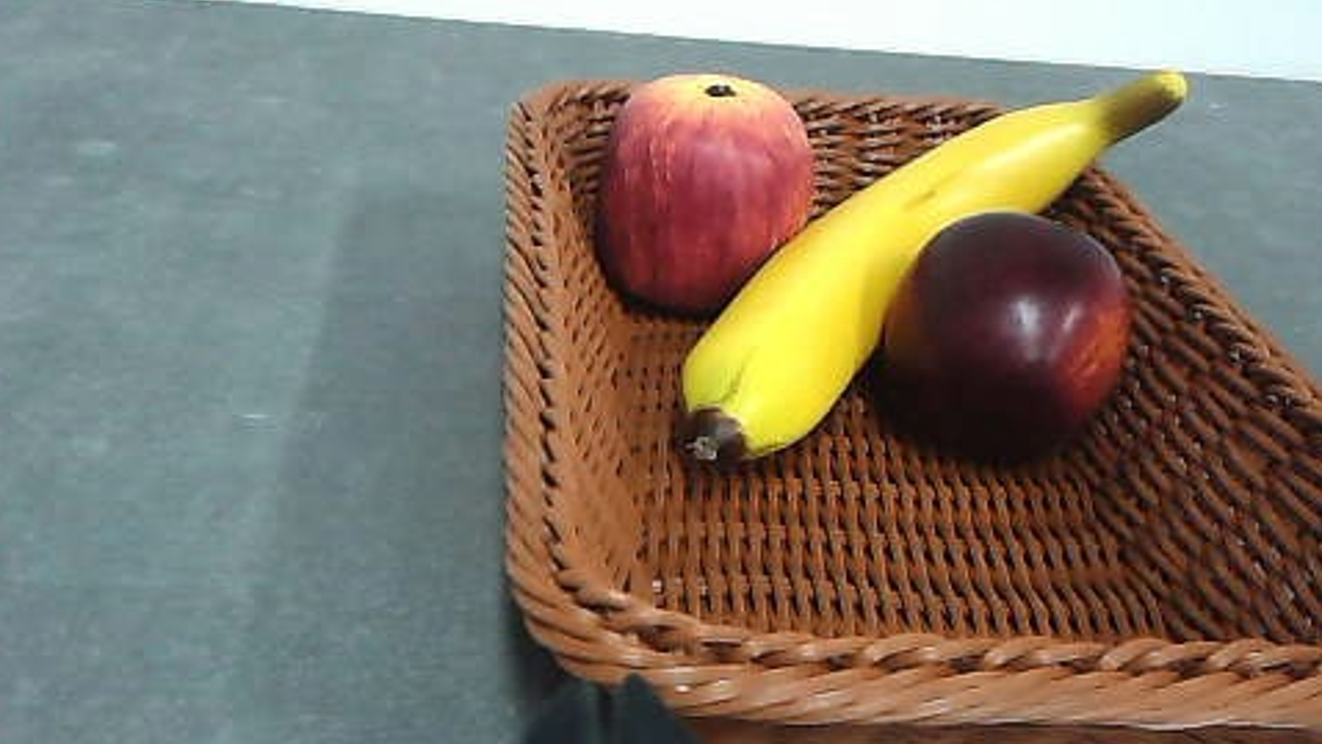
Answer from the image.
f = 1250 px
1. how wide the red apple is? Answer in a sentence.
It measures about 6.8 cm.
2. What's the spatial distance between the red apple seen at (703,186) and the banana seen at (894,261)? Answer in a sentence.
They're about 6.1 cm apart.
